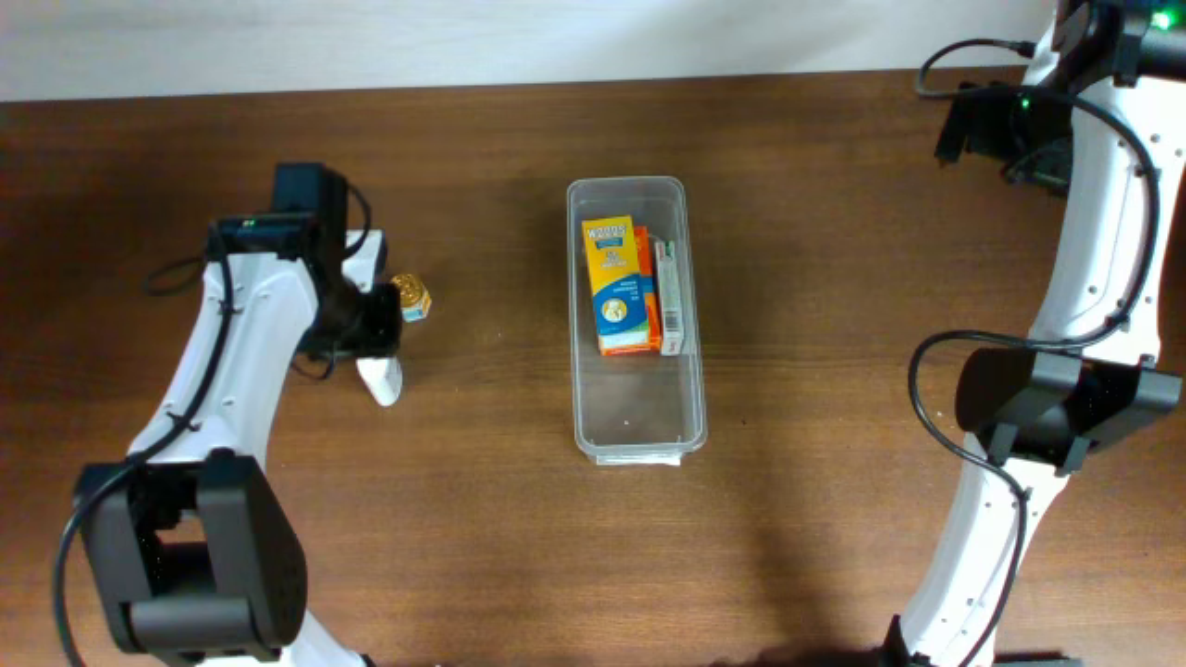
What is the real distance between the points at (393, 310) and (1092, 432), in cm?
56.7
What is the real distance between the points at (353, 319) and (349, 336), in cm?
2.3
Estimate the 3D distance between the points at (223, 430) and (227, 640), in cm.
11.6
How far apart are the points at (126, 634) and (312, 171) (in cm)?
37.1
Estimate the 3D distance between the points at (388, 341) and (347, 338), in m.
0.037
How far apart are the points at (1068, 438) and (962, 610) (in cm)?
16.1
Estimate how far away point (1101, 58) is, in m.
0.545
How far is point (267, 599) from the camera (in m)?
0.460
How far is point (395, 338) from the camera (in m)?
0.771
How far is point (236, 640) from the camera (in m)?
0.469
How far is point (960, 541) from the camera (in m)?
0.643
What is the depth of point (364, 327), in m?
0.763
